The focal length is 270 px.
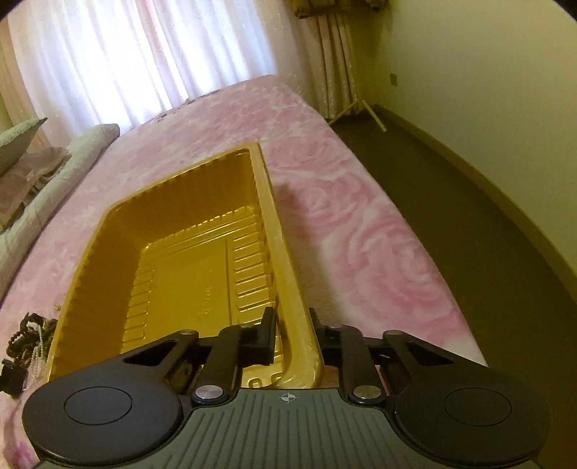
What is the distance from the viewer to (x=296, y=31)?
4.300ft

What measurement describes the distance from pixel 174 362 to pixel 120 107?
208.0cm

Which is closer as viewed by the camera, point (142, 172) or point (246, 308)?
point (246, 308)

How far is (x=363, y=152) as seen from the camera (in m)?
1.462

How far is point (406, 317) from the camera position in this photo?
169mm

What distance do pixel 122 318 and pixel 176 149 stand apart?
1.686ft

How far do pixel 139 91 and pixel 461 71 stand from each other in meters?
1.899

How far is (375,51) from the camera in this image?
142.8cm

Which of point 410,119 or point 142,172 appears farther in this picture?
point 410,119

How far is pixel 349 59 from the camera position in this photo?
4.705ft

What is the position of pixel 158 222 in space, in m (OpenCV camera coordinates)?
(-0.156, -0.033, 0.297)

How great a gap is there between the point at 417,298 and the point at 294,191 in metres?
0.188

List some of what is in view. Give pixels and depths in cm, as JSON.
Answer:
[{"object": "dark floor", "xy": [450, 201], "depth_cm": 104.1}]

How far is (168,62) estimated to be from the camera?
129.1 centimetres

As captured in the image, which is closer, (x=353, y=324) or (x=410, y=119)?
(x=353, y=324)

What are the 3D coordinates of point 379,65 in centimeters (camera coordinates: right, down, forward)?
(63.8, -129.1, 148.6)

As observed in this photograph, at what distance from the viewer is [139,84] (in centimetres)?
136.2

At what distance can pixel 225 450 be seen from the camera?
0.126 ft
